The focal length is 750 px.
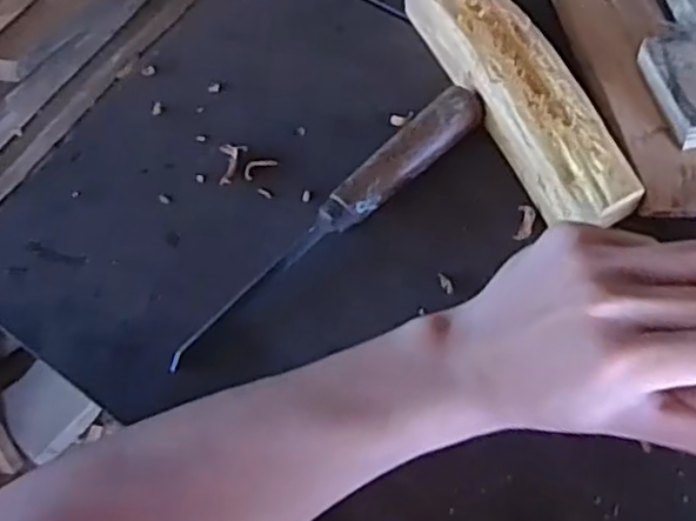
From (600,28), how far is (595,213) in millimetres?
143

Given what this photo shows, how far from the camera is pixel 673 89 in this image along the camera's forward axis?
42.6 centimetres

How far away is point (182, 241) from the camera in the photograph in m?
0.461

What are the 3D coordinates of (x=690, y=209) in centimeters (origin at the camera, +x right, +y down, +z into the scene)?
(19.7, -3.0, 42.6)

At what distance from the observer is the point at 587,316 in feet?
0.922

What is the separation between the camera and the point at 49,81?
48.21 inches

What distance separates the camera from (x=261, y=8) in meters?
0.533

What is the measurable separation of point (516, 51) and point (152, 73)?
0.809 feet

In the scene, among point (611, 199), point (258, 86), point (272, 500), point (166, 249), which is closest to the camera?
point (272, 500)

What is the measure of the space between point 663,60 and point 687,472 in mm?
230

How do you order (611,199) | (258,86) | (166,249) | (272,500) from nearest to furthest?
(272,500) → (611,199) → (166,249) → (258,86)

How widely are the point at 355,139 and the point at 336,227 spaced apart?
0.232 ft

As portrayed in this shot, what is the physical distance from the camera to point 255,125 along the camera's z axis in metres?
0.492

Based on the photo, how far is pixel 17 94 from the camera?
120.1 cm

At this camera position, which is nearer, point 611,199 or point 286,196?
point 611,199

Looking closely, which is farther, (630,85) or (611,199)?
(630,85)

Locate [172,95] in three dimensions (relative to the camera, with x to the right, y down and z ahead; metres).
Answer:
(-0.119, -0.112, 0.505)

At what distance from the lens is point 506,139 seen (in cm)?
45.7

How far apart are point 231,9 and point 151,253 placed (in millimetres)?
194

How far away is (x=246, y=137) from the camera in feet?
1.598

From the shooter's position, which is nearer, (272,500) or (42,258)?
(272,500)

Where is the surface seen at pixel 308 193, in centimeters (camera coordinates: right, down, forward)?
(-2.4, -4.3, 46.9)

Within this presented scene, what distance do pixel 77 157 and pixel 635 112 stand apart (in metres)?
0.357
